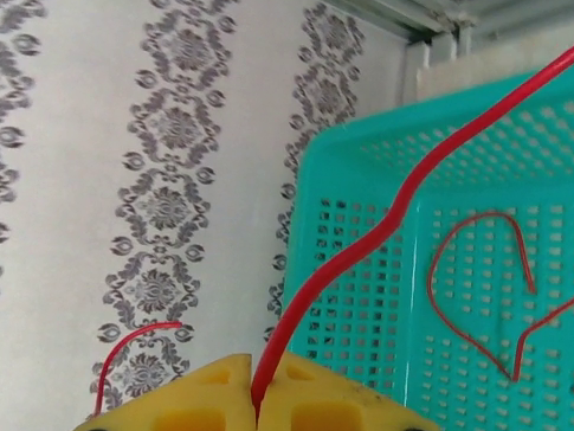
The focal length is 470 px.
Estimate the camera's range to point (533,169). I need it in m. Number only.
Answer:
0.299
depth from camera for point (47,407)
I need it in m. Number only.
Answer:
0.291
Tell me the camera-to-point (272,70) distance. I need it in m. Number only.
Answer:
0.383
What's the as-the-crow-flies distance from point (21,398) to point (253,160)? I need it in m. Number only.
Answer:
0.231
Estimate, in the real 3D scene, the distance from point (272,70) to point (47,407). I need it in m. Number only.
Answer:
0.297
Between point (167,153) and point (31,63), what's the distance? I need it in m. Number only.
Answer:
0.105
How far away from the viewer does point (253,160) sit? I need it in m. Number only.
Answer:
0.375
